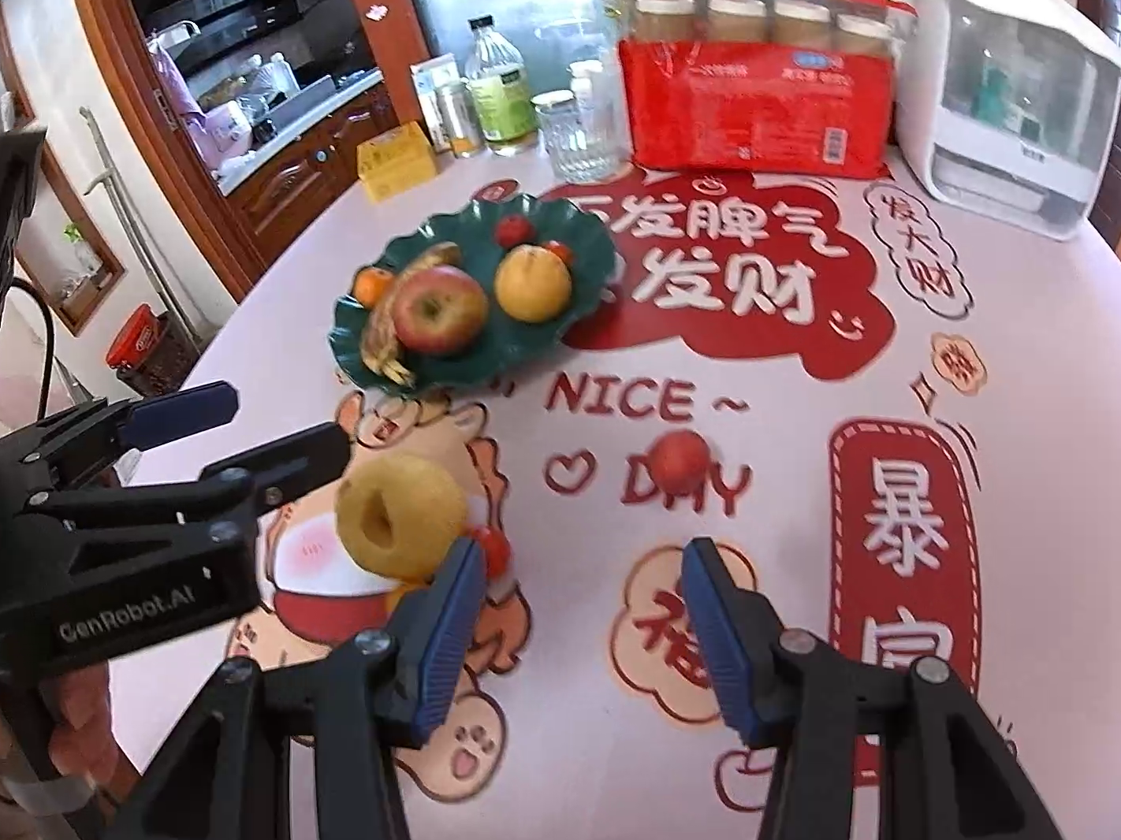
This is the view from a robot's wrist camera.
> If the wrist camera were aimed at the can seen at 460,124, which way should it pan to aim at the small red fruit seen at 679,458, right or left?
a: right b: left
a
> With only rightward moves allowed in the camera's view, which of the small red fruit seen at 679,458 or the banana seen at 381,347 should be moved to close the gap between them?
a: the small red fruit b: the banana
b
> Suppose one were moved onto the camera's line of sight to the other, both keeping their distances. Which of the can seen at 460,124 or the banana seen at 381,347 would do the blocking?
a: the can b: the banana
b
